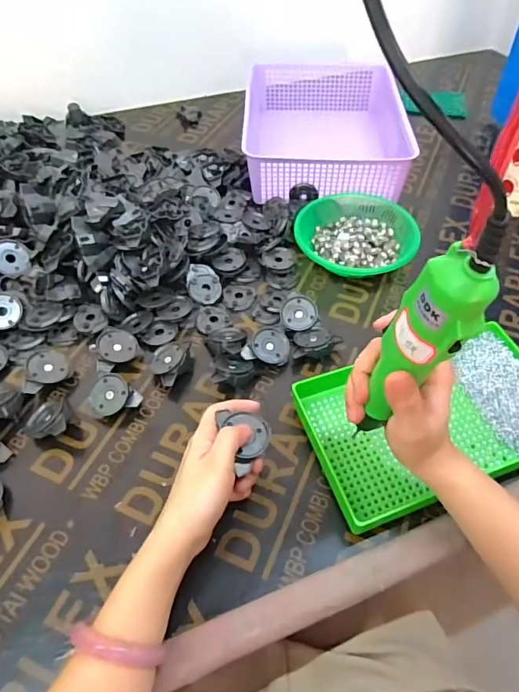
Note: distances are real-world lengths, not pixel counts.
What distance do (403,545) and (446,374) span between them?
169 mm

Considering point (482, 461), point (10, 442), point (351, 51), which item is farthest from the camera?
point (351, 51)

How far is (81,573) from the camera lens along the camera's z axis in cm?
38.6

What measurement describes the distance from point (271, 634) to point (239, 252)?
1.434 ft

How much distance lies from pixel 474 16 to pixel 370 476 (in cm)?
111.3

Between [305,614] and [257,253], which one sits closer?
[305,614]

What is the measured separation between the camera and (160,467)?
442 mm

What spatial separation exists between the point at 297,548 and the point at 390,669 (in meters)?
0.195

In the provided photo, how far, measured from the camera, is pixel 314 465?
436mm

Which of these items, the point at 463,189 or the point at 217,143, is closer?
the point at 463,189

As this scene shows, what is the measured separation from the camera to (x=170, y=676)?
331 millimetres

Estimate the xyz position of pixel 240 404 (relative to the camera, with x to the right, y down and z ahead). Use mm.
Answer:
(-16, 53, 415)

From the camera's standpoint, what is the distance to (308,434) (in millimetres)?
448

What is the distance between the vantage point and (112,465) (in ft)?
1.458

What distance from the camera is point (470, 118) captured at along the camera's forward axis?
86.9 cm

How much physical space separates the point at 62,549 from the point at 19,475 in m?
0.092

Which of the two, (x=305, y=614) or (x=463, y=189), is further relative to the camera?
(x=463, y=189)

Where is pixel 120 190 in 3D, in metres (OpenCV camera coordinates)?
(-0.192, -0.218, 0.647)

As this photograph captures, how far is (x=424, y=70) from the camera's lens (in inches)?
40.52

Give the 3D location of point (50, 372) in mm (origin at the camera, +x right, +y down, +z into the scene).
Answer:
(-221, 28, 496)

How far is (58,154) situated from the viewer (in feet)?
2.216

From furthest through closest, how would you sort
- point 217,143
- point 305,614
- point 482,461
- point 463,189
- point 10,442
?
point 217,143 → point 463,189 → point 10,442 → point 482,461 → point 305,614

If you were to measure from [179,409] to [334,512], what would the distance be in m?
0.190
